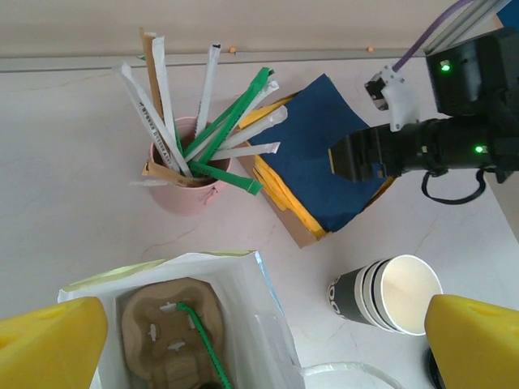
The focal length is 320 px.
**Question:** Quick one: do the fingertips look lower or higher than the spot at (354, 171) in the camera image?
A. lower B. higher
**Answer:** A.

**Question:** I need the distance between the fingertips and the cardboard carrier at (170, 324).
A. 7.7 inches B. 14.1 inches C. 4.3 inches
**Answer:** B.

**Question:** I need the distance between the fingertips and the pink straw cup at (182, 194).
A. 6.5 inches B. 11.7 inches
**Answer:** B.

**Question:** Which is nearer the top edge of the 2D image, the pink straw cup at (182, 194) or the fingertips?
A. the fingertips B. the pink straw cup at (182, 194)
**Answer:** B.

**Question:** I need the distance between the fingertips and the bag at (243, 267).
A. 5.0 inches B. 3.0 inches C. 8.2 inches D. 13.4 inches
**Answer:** A.

